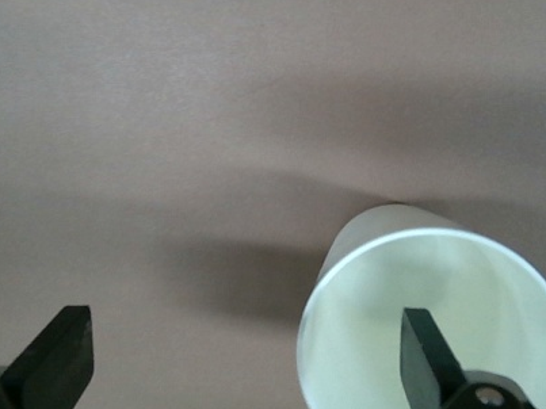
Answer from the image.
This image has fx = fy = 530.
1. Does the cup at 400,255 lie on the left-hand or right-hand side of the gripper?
Right.
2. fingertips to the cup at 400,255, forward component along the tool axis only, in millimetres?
63 millimetres.
